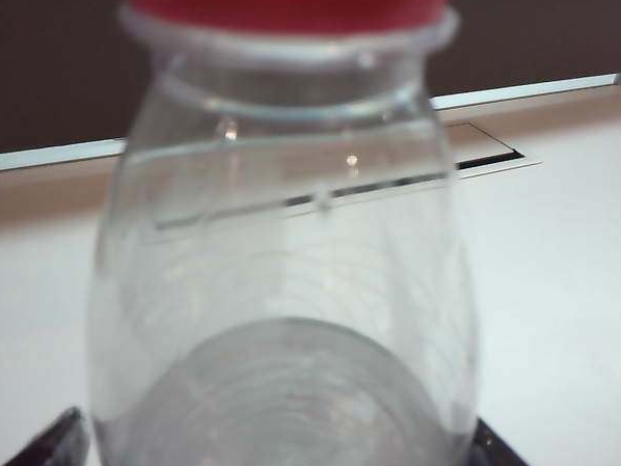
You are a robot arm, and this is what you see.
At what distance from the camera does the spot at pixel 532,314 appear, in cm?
30.7 cm.
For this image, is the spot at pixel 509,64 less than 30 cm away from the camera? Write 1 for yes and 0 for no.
0
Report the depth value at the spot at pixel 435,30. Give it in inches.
20.1 in.
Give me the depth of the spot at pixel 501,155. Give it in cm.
49.7 cm.
